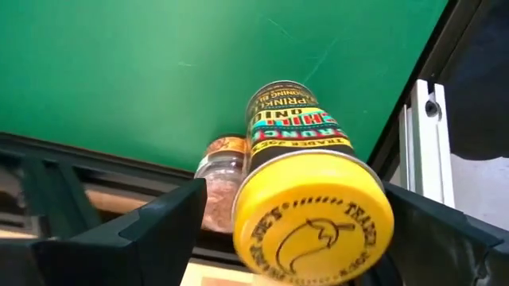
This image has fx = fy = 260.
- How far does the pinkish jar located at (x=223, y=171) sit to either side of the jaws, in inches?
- left: 1.1in
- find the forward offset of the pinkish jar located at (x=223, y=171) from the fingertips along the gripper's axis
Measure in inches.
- 1.2in
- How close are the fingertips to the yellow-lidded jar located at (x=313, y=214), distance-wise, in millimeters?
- 35mm
